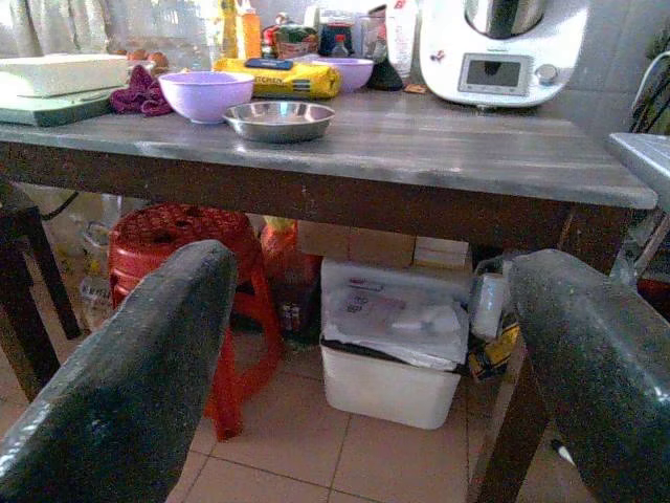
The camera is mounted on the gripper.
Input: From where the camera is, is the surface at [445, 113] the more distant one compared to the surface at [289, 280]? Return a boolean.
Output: false
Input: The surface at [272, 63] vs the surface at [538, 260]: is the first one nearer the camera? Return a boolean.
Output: false
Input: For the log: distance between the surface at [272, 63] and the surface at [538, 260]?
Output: 84.8 cm
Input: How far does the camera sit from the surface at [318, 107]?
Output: 61.7 cm
